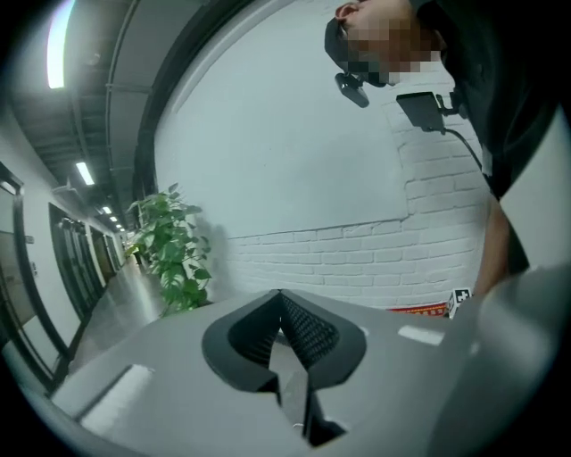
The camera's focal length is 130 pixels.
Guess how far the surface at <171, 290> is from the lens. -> 24.7 inches.
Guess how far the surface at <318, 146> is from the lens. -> 19.9 inches.
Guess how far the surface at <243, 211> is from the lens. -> 32.1 inches.
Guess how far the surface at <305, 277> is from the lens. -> 28.0 inches.
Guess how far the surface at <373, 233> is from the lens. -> 19.3 inches.
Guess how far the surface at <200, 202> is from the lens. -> 41.9 inches.
